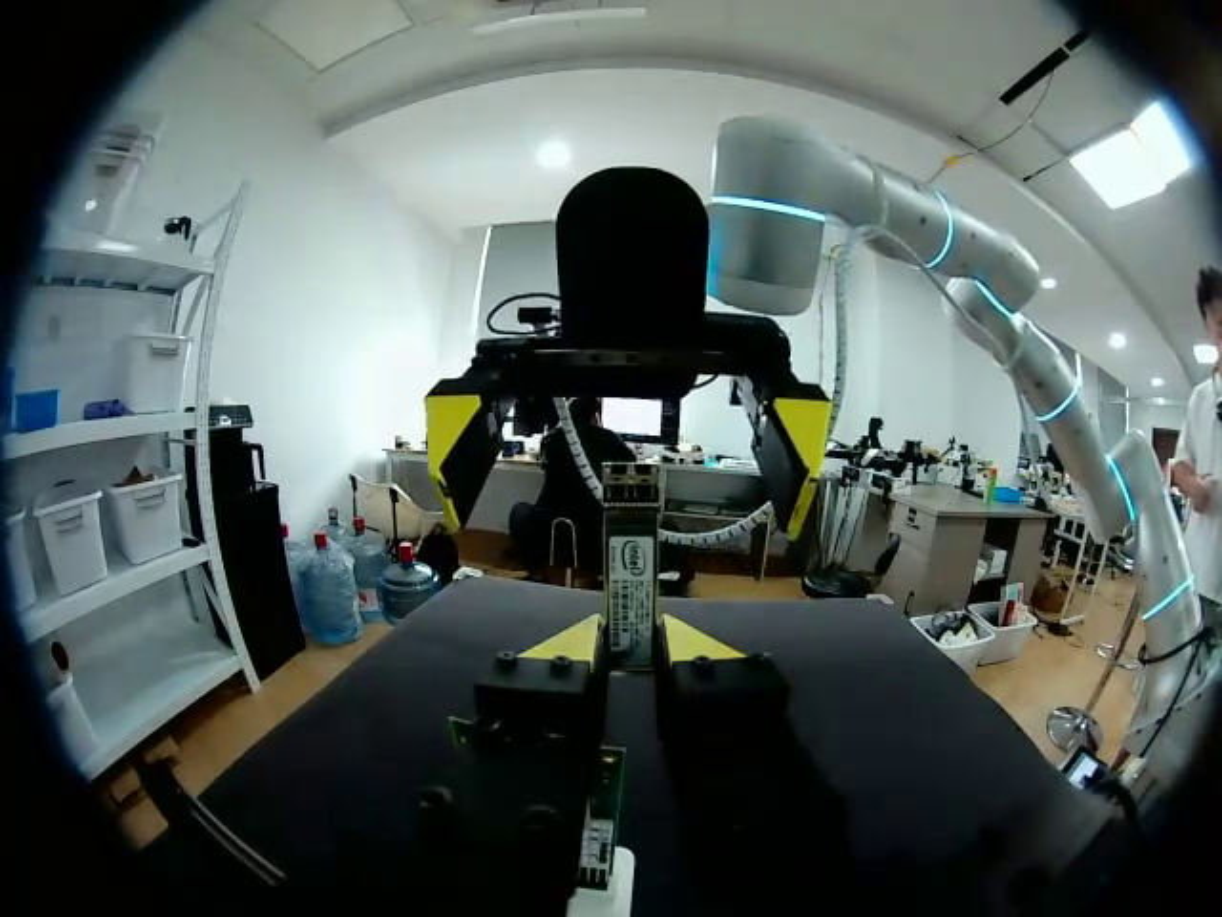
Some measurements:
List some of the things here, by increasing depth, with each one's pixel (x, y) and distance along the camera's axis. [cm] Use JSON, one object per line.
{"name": "blue water jug", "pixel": [327, 583], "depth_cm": 124.3}
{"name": "blue water jug", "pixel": [405, 585], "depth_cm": 128.6}
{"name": "grey desk cabinet", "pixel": [944, 532], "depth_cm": 138.4}
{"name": "blue water jug", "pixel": [367, 549], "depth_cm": 154.4}
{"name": "white chair", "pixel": [384, 509], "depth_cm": 171.7}
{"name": "computer monitor", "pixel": [648, 421], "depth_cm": 277.7}

